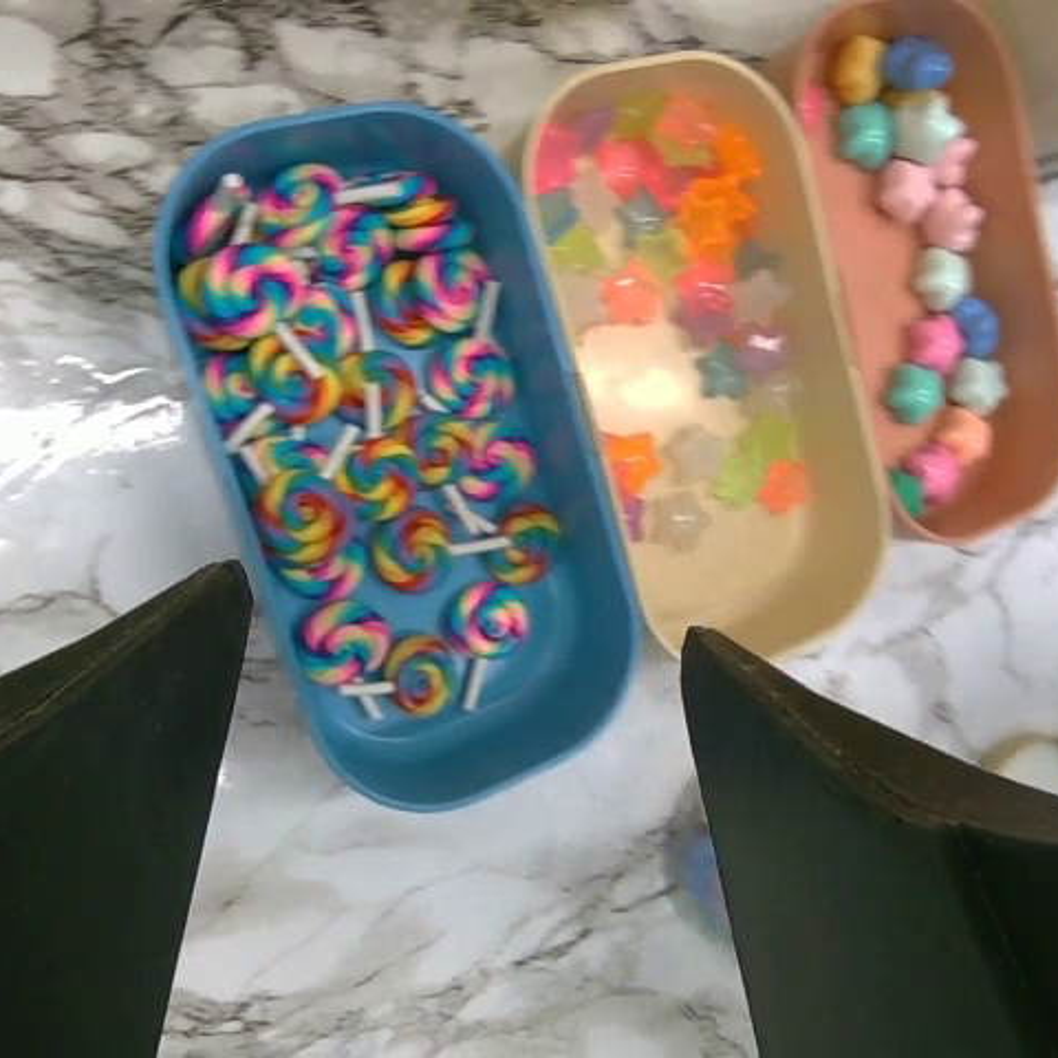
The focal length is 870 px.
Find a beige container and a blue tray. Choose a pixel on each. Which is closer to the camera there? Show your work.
Beige container: pixel (774, 583), depth ≈ 31.9 cm
Blue tray: pixel (554, 693), depth ≈ 28.3 cm
Depths: 28.3 < 31.9
Answer: blue tray
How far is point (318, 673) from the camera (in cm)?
25.8
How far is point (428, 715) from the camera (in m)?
0.273
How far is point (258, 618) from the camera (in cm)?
26.2
